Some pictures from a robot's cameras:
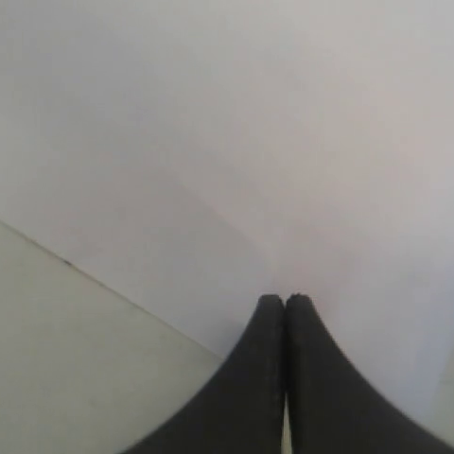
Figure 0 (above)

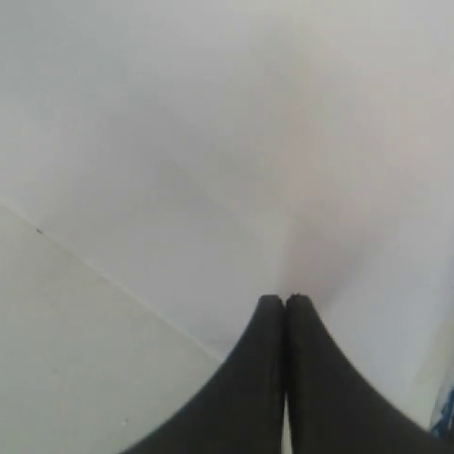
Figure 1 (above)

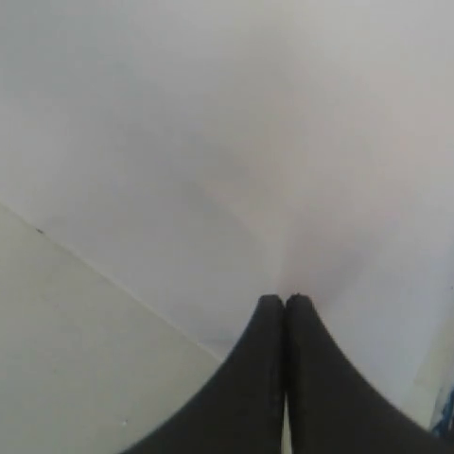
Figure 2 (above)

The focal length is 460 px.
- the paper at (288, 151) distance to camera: 14.1 cm
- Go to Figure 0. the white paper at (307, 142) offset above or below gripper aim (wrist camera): 4.0 cm up
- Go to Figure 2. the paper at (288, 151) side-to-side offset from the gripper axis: 0.2 cm to the right
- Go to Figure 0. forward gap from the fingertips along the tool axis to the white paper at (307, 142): 3.9 cm
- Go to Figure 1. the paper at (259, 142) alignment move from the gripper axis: 0.7 cm to the left; 4.1 cm up
